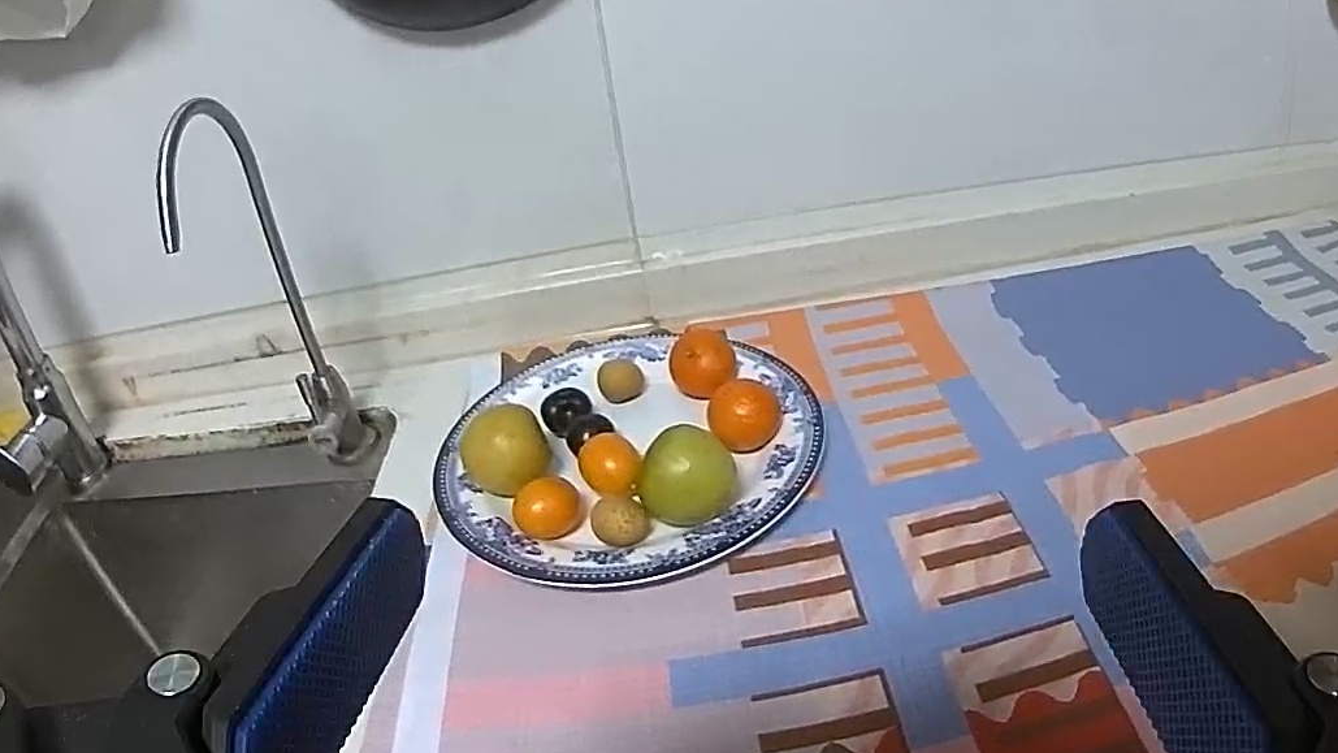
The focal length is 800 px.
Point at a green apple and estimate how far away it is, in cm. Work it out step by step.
Position in the image: (688, 472)
Opposite edges: (645, 511), (724, 445)
Apparent size = sqrt((724 - 645)**2 + (511 - 445)**2) = 103 px
True size ~ 5.0 cm
Distance = focal length * true size / apparent size = 800 * 5.0 / 103 = 38.8 cm
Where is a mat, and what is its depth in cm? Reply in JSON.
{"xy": [893, 697], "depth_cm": 28.3}
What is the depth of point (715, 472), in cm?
37.5
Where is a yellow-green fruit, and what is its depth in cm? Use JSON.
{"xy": [503, 446], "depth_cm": 39.6}
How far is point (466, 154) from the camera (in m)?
0.518
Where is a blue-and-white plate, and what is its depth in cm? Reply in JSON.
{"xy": [757, 518], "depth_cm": 36.8}
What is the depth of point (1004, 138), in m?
0.572
